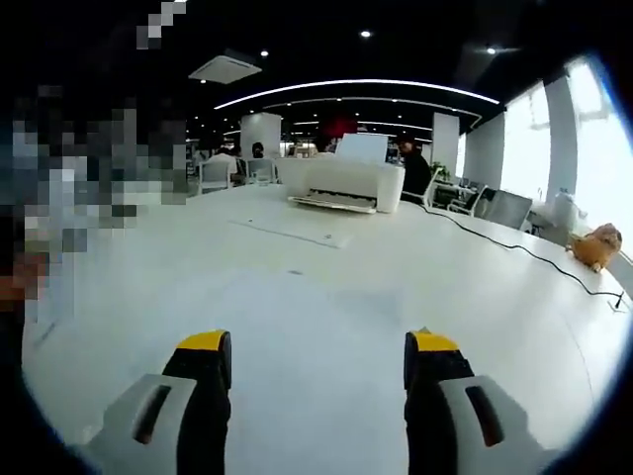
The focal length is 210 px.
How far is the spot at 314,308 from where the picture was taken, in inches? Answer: ~8.5 inches.
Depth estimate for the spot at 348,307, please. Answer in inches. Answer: ~8.6 inches.
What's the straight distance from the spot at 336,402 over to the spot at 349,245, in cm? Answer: ~28.1 centimetres.
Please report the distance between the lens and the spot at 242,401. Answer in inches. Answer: ~4.3 inches.
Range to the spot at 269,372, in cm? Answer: ~13.8 centimetres.
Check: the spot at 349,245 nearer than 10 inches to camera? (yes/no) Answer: No.
